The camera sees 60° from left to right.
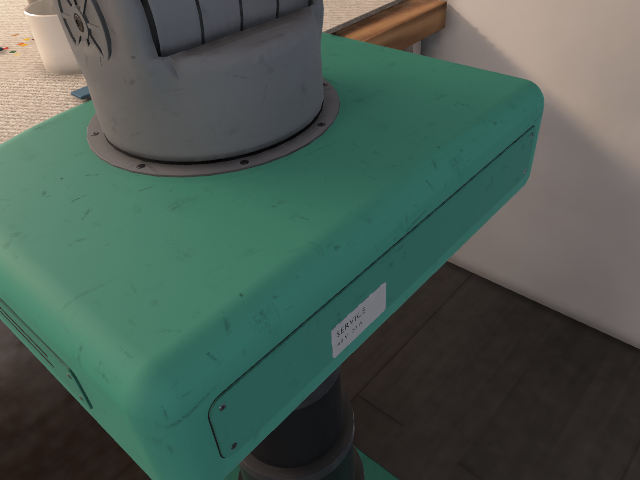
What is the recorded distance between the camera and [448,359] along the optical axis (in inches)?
56.14

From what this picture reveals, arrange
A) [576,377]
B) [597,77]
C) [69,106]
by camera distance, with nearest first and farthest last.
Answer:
[69,106] < [597,77] < [576,377]

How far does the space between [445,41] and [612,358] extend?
0.89 metres

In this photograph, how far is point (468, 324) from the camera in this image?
59.61 inches

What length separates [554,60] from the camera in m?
1.19

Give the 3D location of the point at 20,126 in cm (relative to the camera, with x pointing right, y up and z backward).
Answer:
(-46.9, 17.8, -86.9)

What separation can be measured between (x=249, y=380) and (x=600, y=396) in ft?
4.27

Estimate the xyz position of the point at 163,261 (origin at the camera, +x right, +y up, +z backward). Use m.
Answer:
(-0.079, -0.011, -0.281)

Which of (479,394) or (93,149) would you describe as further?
(479,394)

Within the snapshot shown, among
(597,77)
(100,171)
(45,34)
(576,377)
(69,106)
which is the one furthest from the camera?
(576,377)

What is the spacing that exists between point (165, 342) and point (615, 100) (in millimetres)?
1181

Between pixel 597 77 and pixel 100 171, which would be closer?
pixel 100 171

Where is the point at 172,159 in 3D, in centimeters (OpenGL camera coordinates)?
(-9.3, 5.1, -35.1)

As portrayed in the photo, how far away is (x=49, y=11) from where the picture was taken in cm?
107.0

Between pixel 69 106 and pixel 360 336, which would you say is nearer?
pixel 360 336

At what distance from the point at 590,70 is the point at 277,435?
3.318 ft

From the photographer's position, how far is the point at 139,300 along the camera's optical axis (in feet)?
0.85

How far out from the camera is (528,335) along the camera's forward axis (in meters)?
1.47

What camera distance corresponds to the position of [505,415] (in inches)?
50.78

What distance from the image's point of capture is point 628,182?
3.986 ft

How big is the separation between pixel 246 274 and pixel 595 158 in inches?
46.59

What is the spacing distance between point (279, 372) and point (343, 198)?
0.10 m

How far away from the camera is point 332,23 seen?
1.17 m
